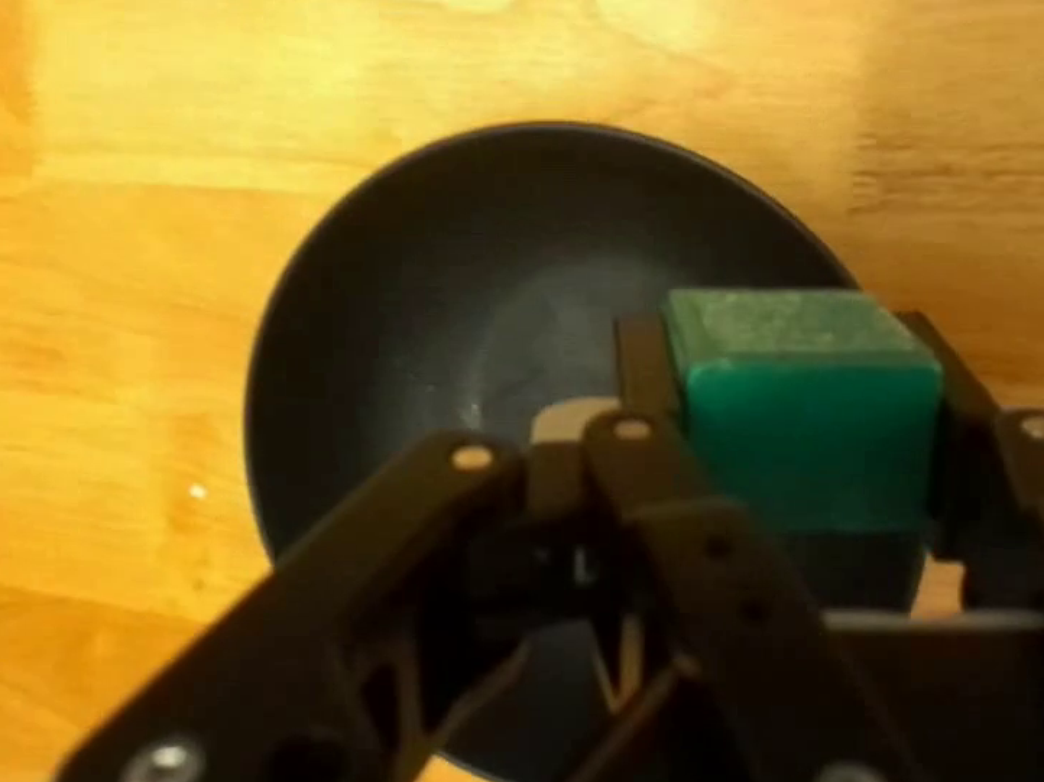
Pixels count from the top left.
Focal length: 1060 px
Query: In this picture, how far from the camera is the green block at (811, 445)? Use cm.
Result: Around 14.1 cm
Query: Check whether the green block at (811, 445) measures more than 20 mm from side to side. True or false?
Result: True
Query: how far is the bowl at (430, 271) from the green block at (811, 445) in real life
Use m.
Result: Around 0.160 m
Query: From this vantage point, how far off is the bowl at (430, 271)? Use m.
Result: Around 0.281 m
